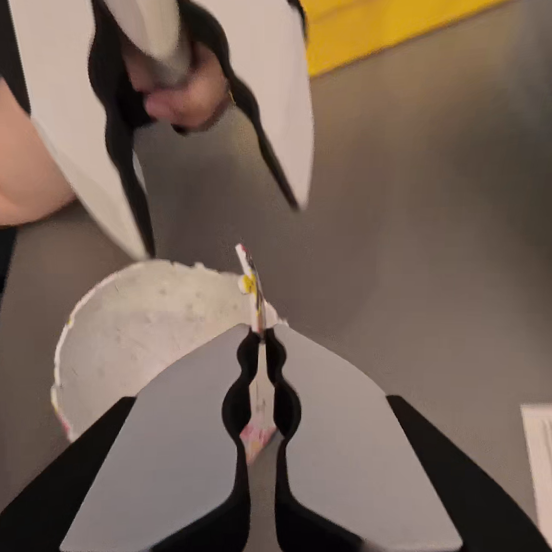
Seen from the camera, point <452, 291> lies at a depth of 28.7 centimeters.
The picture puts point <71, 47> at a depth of 14.1 centimeters.
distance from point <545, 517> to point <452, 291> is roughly 14.5 centimeters
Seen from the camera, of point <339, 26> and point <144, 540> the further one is point <339, 26>.
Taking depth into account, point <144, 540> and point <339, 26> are 43.4 centimeters apart.
